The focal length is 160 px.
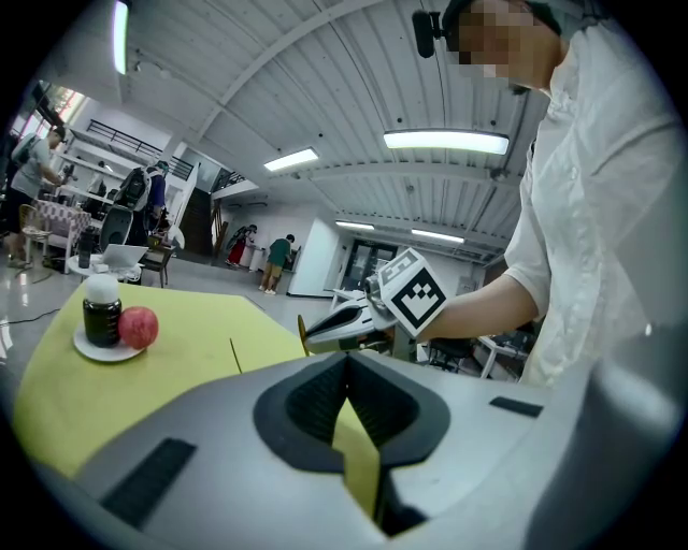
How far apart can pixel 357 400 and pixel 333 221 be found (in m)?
4.50

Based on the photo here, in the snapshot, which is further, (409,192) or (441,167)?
(409,192)

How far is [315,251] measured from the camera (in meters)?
4.15

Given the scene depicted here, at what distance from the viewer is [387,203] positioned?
3.10 metres

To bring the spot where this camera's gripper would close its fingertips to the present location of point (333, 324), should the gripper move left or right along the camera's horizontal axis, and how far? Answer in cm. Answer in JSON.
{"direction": "left", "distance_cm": 2.4}

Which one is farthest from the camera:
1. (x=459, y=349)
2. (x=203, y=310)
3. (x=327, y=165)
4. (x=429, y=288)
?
(x=327, y=165)

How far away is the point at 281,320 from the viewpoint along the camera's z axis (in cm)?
239.0

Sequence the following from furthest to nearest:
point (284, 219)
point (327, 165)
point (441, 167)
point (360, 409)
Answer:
point (284, 219) > point (327, 165) > point (441, 167) > point (360, 409)

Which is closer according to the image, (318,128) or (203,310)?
(203,310)

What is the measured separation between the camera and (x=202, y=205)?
3.90 metres

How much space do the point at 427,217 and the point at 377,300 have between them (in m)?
3.58

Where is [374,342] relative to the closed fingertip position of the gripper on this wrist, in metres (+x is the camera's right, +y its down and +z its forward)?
(0.030, 0.033, 0.084)

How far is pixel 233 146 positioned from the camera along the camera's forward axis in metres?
2.19

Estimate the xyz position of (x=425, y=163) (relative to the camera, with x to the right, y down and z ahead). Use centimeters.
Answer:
(104.1, -142.9, 174.0)

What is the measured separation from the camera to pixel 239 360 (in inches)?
10.41

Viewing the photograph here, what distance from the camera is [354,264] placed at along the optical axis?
15.050 ft

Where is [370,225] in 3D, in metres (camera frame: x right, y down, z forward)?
(0.642, -1.225, 3.942)

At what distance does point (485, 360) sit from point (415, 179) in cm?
344.4

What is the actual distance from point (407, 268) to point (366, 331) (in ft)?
0.28

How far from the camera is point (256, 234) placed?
4541mm

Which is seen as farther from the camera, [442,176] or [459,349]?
[459,349]

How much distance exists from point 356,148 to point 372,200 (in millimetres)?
1330

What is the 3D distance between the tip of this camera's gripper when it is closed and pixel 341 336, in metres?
0.08

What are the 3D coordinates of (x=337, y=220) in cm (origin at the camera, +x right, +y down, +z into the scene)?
(-20.8, -143.4, 424.5)

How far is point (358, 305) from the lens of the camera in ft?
0.78

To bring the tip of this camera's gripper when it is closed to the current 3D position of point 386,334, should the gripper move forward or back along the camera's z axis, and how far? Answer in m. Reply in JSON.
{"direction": "forward", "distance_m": 0.080}

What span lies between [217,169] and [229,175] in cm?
45.0
